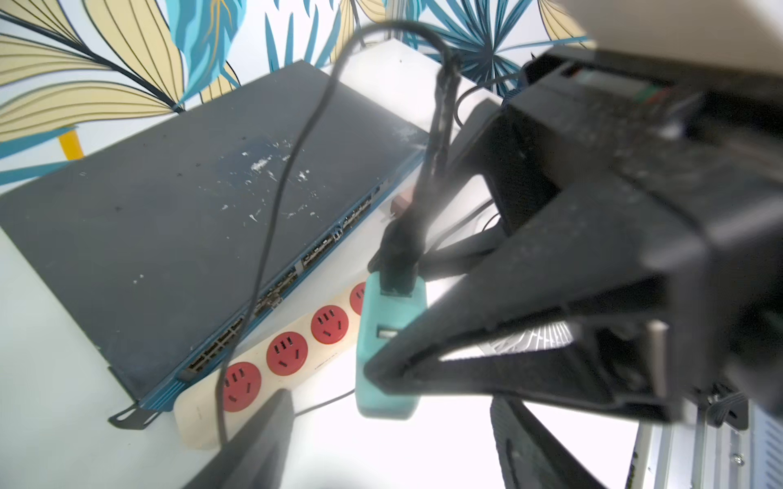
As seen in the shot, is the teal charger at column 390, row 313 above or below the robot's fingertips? In the shot, the teal charger at column 390, row 313 is above the robot's fingertips.
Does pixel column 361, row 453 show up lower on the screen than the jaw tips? Yes.
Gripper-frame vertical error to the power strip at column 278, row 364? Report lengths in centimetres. Move the gripper 11.8 cm down.
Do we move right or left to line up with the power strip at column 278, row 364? From what I can see, left.
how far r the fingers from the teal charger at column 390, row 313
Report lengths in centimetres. That's about 2.7 cm.
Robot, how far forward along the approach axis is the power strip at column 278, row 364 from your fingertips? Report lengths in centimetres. 11.5 cm.
